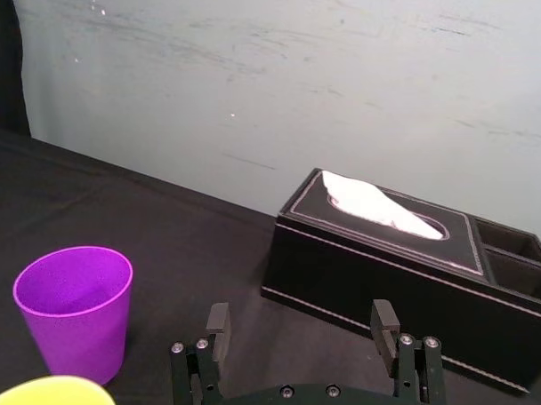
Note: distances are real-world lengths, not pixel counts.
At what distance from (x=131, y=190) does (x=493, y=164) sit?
58.2 cm

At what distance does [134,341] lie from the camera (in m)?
0.277

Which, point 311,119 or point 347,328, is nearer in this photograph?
point 347,328

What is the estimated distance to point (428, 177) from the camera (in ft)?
2.077

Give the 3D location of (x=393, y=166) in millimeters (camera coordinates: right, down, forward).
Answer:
(230, -67, 647)

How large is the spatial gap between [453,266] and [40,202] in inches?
17.49

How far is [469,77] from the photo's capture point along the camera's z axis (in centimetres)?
54.8

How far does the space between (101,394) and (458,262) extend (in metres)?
0.259

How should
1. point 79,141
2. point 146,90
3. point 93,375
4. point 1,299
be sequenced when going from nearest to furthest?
point 93,375
point 1,299
point 146,90
point 79,141

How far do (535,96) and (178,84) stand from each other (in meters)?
0.640

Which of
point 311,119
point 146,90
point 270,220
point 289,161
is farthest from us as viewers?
point 146,90

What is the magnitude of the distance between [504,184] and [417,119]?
188 millimetres

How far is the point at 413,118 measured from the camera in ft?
1.974

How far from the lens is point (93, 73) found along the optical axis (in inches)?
31.34

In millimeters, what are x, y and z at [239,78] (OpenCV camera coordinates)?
(-59, -242, 683)

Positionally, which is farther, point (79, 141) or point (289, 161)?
point (79, 141)

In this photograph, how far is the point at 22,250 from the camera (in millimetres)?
345

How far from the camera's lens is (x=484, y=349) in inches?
10.96

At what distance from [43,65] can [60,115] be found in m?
0.117

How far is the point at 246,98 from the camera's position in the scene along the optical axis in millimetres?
694

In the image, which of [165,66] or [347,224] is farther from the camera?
[165,66]

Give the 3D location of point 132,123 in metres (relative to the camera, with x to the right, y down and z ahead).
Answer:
(-0.320, -0.182, 0.816)

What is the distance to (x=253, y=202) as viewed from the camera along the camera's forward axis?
78.9 centimetres
